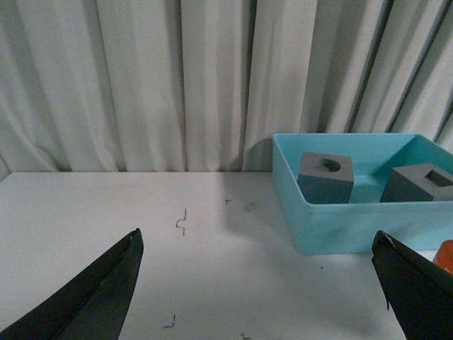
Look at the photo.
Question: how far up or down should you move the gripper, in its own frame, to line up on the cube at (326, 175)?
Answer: 6.5 inches down.

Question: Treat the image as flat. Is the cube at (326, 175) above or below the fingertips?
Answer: Above.

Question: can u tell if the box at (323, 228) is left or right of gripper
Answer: right

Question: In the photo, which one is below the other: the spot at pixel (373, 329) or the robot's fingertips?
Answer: The spot at pixel (373, 329).

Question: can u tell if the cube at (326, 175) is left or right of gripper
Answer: right

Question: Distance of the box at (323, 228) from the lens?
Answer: Around 15.5 inches.

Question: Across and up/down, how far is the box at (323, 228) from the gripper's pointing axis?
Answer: 5.0 inches right and 7.6 inches down.

